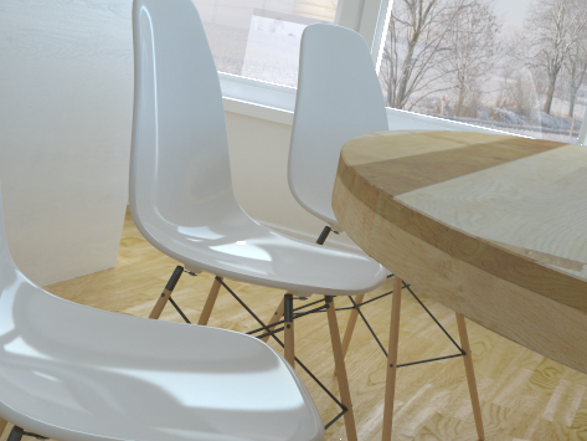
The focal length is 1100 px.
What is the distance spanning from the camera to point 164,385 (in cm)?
126

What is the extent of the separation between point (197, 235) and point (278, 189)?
8.08ft

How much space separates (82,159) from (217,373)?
203cm

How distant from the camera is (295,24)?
4.50 m

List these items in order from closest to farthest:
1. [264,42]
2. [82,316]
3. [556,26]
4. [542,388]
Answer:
[82,316] < [542,388] < [556,26] < [264,42]

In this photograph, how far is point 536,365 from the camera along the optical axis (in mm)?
3501

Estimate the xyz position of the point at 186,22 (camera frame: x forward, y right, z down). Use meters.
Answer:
(2.06, -0.20, -0.37)

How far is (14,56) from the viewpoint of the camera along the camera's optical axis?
9.06ft

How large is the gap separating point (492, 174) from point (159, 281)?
2.17 metres

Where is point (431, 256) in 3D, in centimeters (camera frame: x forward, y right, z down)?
(99, 12, 3)

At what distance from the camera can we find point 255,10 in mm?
4554

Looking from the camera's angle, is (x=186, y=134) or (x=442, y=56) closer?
(x=186, y=134)

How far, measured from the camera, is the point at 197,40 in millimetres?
2093

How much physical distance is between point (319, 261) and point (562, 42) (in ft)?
7.96

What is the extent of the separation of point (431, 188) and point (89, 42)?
2.07 m

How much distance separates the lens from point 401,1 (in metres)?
4.34

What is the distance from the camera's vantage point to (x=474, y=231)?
964mm

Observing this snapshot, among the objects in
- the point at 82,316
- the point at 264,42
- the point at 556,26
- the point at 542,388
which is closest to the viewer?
the point at 82,316

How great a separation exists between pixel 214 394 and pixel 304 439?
17 centimetres

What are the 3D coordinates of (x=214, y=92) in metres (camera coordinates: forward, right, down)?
(2.13, -0.15, -0.25)

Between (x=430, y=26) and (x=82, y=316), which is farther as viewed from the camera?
(x=430, y=26)

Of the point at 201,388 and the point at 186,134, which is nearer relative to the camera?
the point at 201,388

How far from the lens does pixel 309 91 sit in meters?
2.62
